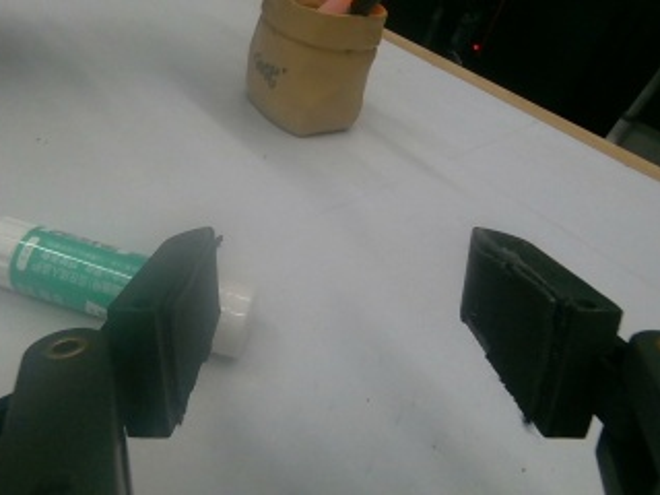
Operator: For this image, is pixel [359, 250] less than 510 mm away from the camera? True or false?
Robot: True.
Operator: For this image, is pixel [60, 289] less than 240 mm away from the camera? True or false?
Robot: True.
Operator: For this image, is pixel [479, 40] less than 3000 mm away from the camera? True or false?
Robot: True.
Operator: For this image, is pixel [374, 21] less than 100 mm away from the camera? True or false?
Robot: False.
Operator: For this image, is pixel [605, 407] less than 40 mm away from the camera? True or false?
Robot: False.
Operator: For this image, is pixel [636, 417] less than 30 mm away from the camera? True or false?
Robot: False.
